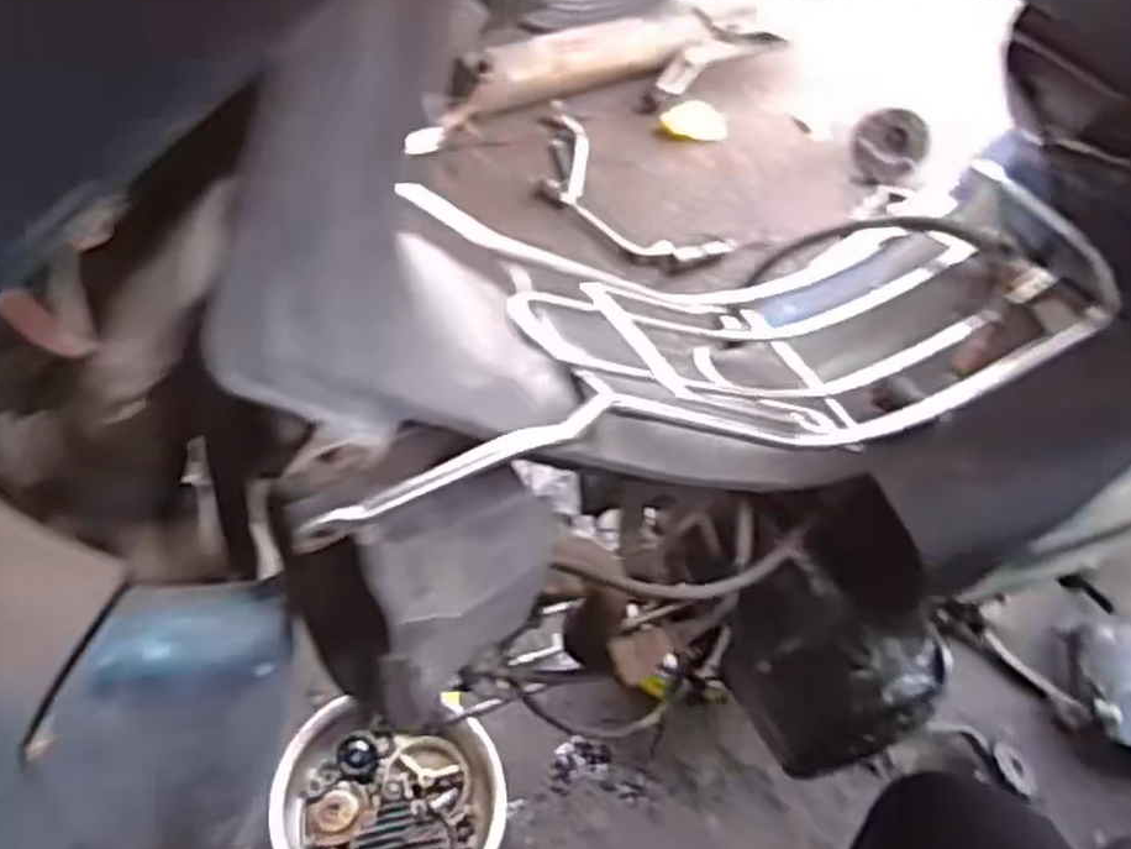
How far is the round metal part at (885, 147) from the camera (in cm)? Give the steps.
Endpoints: (849, 145), (931, 145)
True size ≈ 12.5 cm
Size in pixels = 931 - 849 = 82 px
Focal length ≈ 980 px
Depth = focal length · true size / size in pixels = 980 · 12.5 / 82 = 149.4 cm
